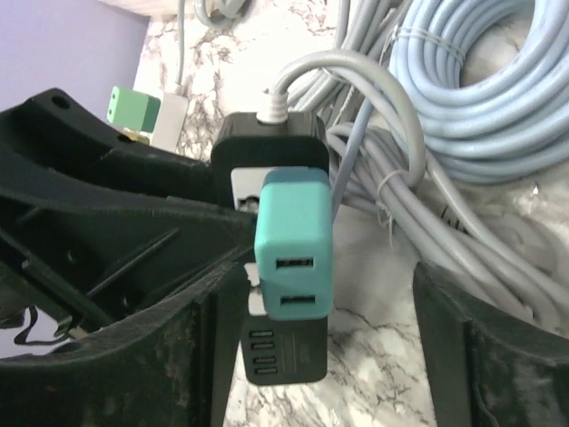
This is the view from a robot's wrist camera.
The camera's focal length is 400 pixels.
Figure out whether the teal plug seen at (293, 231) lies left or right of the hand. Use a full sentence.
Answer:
Aligning the TCP with the teal plug seen at (293, 231) requires a shift to the left.
